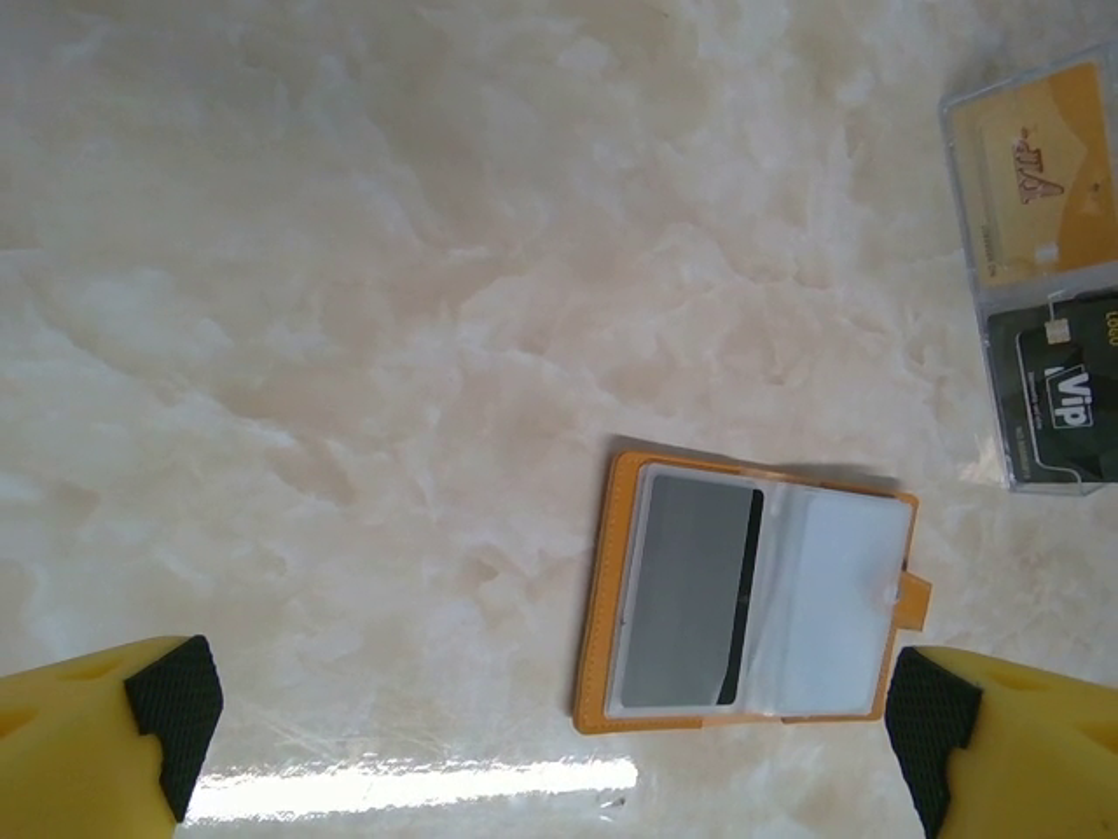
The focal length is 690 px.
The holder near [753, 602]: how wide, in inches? 4.0 in
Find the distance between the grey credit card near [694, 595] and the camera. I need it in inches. 10.2 in
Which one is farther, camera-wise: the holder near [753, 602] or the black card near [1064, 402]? the black card
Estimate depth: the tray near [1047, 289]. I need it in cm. 31.8 cm
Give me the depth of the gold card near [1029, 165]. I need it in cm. 30.7 cm
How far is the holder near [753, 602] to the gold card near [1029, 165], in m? 0.235 m
